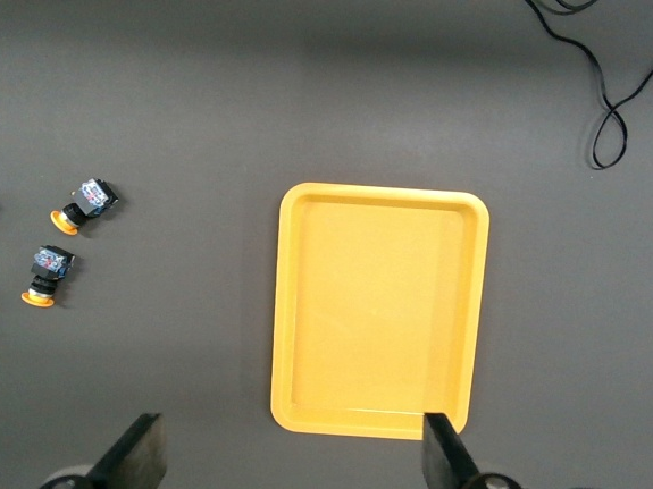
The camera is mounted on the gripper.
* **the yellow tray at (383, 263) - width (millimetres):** 262
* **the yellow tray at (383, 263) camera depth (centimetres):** 58.6
